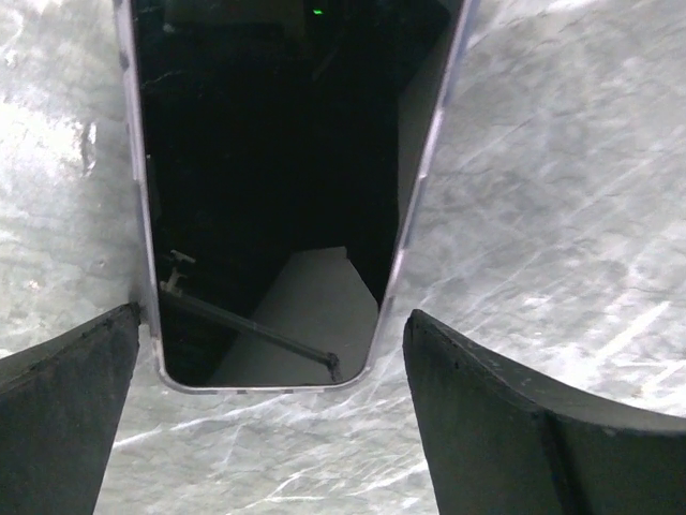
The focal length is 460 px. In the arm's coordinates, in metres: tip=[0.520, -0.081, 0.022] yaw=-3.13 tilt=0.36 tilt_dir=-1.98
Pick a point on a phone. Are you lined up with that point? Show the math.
Phone: pixel (288, 90)
Where the gripper would land: (270, 314)
Offset right in the image ≈ 0.006 m
Offset up in the image ≈ 0.069 m
Image right, in the arm's axes = (cos(yaw), sin(yaw)) = (cos(-3.13), sin(-3.13)) = (-1.000, -0.012)
Image up, in the arm's axes = (-sin(yaw), cos(yaw)) = (0.012, -1.000)
Move = offset right × image right + offset up × image up = 0.006 × (-1.000, -0.012) + 0.069 × (0.012, -1.000) = (-0.005, -0.069) m
New position = tip + move = (0.520, -0.081) + (-0.005, -0.069) = (0.515, -0.150) m
Length of the move = √((-0.005)² + (-0.069)²) = 0.069 m
Lined up (within 0.02 m)? 0.069 ≥ 0.02, so no
